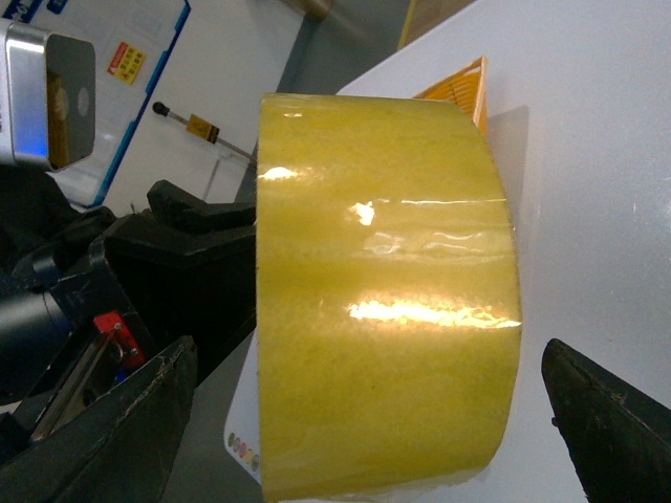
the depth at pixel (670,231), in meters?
0.319m
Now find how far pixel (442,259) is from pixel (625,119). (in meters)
0.410m
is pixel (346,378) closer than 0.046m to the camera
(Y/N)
N
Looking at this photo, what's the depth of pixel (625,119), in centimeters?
38.0cm
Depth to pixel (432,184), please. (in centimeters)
8.1cm
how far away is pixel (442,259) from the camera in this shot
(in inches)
3.0in
